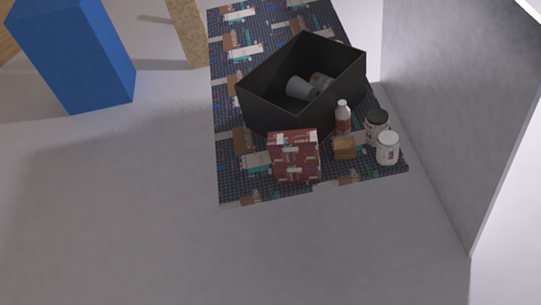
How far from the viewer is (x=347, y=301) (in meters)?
1.975

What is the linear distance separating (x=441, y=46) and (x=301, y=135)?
90.2 centimetres

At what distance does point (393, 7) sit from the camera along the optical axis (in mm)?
2318

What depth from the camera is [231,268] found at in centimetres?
218.3

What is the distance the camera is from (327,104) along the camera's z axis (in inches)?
58.10

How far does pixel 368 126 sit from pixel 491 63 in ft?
1.557

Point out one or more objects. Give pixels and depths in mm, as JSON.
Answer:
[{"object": "jar", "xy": [375, 124], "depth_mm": 1420}, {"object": "box", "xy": [294, 155], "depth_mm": 1356}, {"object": "can", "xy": [387, 147], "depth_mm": 1369}, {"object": "bottle", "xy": [343, 118], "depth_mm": 1499}]

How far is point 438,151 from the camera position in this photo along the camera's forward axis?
2.099m

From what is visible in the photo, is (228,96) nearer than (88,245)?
Yes

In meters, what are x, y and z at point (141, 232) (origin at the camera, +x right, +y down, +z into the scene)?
(-0.749, 0.461, 2.424)

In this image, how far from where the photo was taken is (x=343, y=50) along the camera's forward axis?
1.594m

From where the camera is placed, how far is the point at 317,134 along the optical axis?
59.80 inches

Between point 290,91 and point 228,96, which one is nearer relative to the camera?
point 290,91

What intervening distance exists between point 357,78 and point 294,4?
867mm

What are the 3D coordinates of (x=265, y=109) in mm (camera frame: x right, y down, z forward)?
(-18, -150, 1473)

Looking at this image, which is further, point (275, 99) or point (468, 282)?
point (468, 282)

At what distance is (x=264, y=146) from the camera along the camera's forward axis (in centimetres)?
159.8

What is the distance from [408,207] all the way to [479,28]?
107.0 cm
